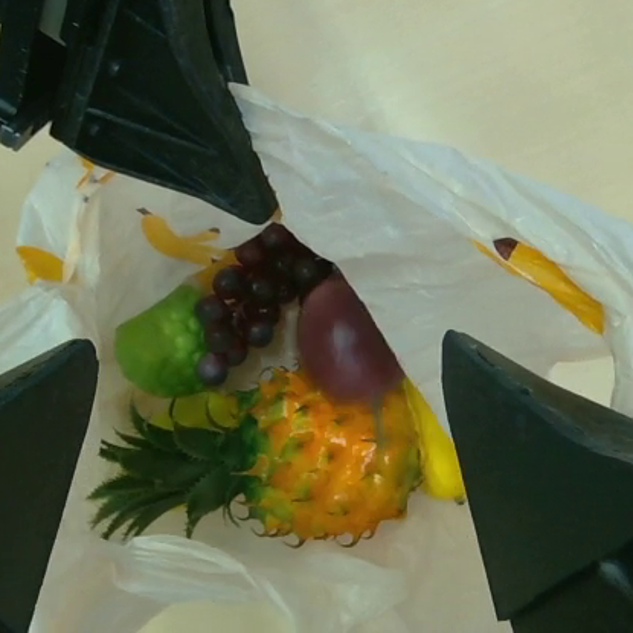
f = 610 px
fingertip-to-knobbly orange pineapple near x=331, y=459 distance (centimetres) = 19.0
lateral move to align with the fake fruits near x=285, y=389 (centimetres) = 0.4 right
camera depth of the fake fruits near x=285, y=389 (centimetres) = 33.5
